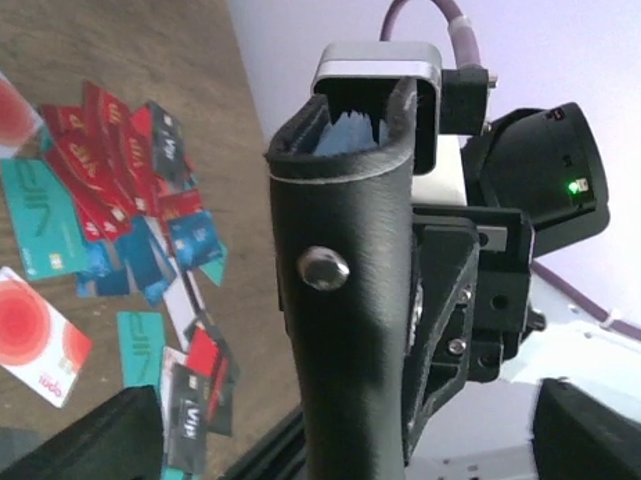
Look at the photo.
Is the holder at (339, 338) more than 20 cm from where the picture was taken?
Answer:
nope
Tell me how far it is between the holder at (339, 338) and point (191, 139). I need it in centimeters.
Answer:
About 56.7 cm, straight-line.
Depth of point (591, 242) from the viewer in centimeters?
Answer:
The camera is 73.6 cm from point (591, 242).
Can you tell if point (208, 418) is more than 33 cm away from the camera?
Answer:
yep
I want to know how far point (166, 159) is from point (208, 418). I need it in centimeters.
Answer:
Just about 25.7 cm.
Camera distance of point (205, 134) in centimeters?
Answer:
Around 65.1 cm.
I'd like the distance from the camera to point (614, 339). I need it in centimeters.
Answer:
Point (614, 339) sits about 33.4 cm away.
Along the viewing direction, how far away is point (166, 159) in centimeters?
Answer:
55.9 cm from the camera.
